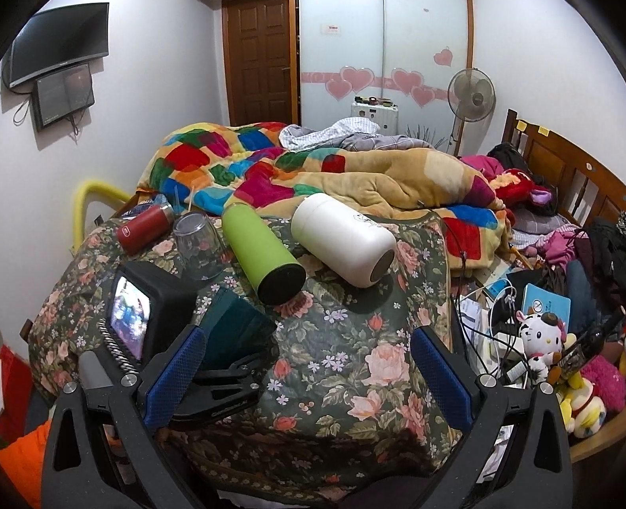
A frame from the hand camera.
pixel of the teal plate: Teal plate not found.
dark floral bedspread (x, y): [352, 354]
depth gap point [184, 67] vs point [323, 403] (inches): 52.7
distance from camera to the patchwork quilt at pixel [242, 164] (inches): 34.1
red flask pixel: [144, 227]
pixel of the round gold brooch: Not visible.
point [485, 193]/point [151, 83] farther from lens: point [151, 83]
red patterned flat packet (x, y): Red patterned flat packet not visible.
3D distance between the white flask at pixel [345, 239] and point [197, 271] (inches): 8.4
